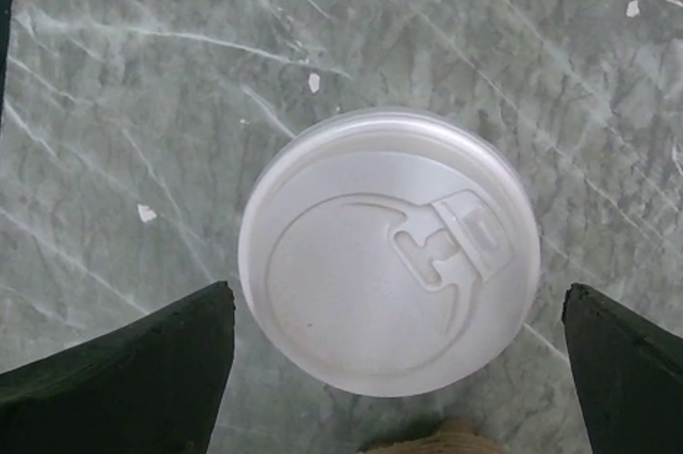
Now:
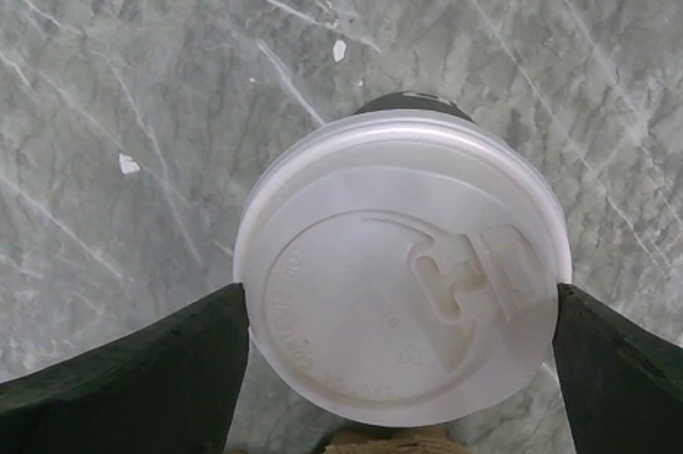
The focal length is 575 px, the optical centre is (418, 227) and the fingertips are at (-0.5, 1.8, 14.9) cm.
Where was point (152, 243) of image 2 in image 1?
[176, 283]
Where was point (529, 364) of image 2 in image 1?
[511, 322]
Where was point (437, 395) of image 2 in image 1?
[434, 360]
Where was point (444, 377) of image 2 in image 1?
[438, 343]
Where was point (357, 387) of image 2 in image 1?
[361, 363]
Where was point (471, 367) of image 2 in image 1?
[459, 329]
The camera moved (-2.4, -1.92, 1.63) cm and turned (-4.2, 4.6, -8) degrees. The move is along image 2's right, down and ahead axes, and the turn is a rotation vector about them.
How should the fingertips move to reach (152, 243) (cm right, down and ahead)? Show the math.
Same point in image 1: (176, 283)
Lens distortion: small
Corrected for the turn = (176, 283) rotated by (4.2, -4.6, 8) degrees = (118, 203)
Disparity in y = 203 − 243 = -40 px
Pixels from centre = 203 − 227 = -24 px
Depth = (focal length × move down − pixels from centre × move ahead) ÷ disparity = (575 × (-1.92) − (-24) × 1.63) ÷ (-40) = (-1104 − (-39.12)) ÷ (-40) = -1064.88 ÷ (-40) = 26.6 cm
Right of the camera = (x − centre x) × depth ÷ focal length = (152 − 418) × 26.6 ÷ 575 = -12.3 cm
Down from the camera = (y − centre y) × depth ÷ focal length = (243 − 227) × 26.6 ÷ 575 = 0.7 cm
Offset = (right, down, depth) − fingertips = (-12.3, 0.7, 26.6) − (-0.5, 1.8, 14.9) = (-11.8, -1.1, 11.7) cm
Would closing now pinch that exact spot? no
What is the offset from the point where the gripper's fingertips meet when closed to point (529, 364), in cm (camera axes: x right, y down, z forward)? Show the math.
Same point in image 1: (511, 322)
Lens distortion: small
Corrected for the turn = (511, 322) rotated by (4.2, -4.6, 8) degrees = (453, 287)
Disparity in y = 287 − 364 = -77 px
Pixels from centre = 287 − 227 = 60 px
Depth = (focal length × move down − pixels from centre × move ahead) ÷ disparity = (575 × (-1.92) − 60 × 1.63) ÷ (-77) = (-1104 − 97.8) ÷ (-77) = -1201.8 ÷ (-77) = 15.6 cm
Right of the camera = (x − centre x) × depth ÷ focal length = (529 − 418) × 15.6 ÷ 575 = 3.0 cm
Down from the camera = (y − centre y) × depth ÷ focal length = (364 − 227) × 15.6 ÷ 575 = 3.7 cm
Offset = (right, down, depth) − fingertips = (3.0, 3.7, 15.6) − (-0.5, 1.8, 14.9) = (3.5, 1.9, 0.7) cm
Would closing now pinch that exact spot? maybe
